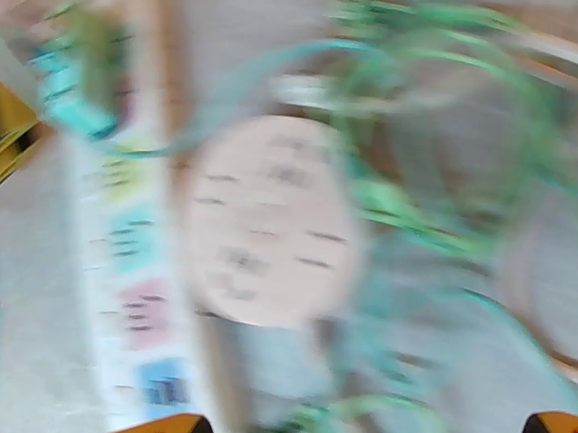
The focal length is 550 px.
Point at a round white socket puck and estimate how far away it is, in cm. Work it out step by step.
Position in the image: (271, 231)
Endpoints: (275, 115), (275, 328)
Span in the image = 328 - 115 = 213 px
Physical span ≈ 10.0 cm
Depth = focal length * physical span / span in the image = 550 * 10.0 / 213 = 25.8 cm
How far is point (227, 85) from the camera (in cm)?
31.5
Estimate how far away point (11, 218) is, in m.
0.360
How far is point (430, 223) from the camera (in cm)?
24.9
